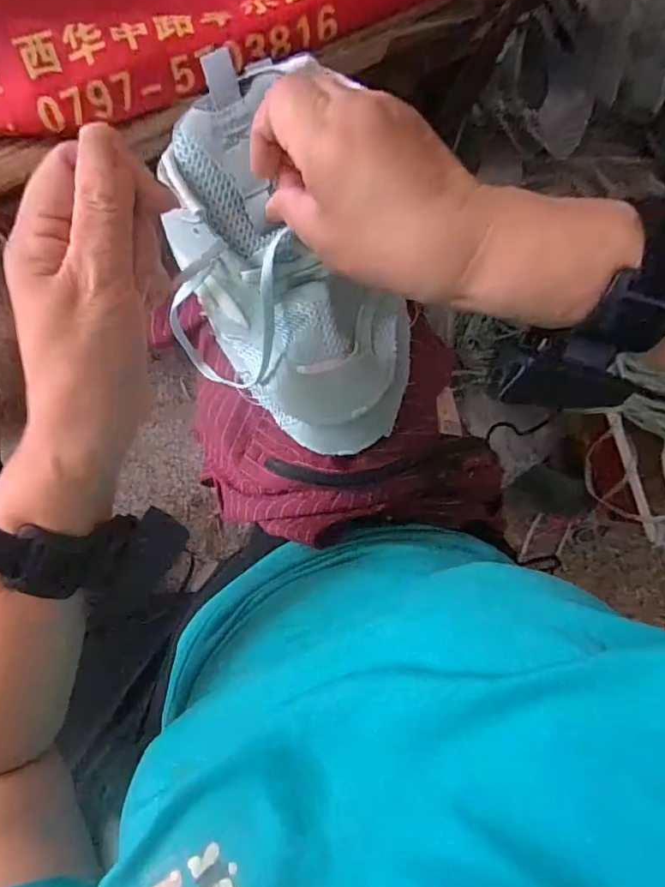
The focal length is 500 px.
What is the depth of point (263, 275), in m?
0.276
